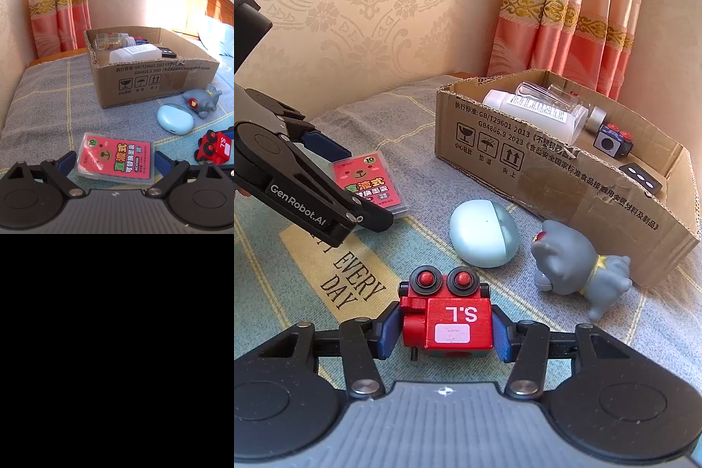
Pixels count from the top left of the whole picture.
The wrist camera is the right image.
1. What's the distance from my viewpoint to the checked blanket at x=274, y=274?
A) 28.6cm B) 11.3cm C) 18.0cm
C)
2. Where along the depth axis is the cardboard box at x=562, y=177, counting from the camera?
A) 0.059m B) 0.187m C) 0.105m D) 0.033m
B)
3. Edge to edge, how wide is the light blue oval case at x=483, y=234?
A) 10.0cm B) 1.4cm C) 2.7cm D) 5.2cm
D)
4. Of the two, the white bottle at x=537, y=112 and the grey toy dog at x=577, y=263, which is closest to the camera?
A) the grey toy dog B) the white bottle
A)
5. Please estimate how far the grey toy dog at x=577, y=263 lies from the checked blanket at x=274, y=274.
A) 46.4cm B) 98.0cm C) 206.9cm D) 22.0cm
D)
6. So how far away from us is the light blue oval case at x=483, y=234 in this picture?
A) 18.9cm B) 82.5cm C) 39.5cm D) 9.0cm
A)
